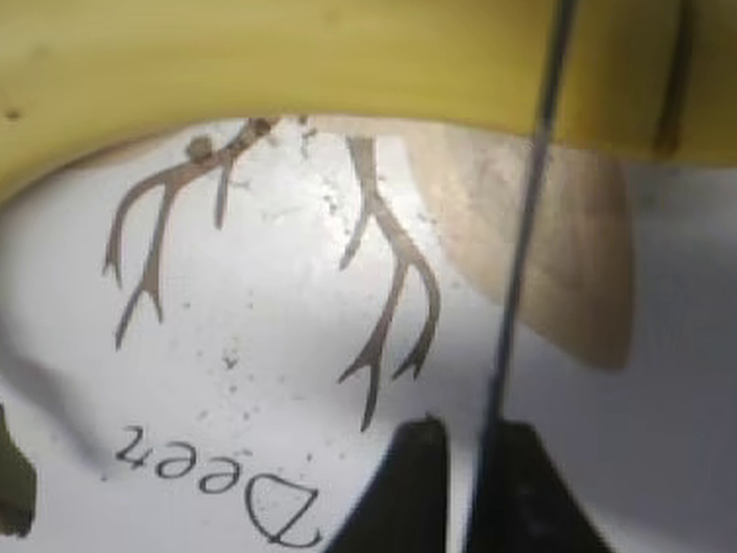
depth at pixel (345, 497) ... 19.5 centimetres.
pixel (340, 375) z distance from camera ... 19.2 centimetres.
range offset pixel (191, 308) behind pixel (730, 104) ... 5.2 centimetres.
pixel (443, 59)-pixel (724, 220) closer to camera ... Pixel (443, 59).
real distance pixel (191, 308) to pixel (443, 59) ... 7.8 centimetres.
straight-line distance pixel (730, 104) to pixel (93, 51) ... 10.2 centimetres.
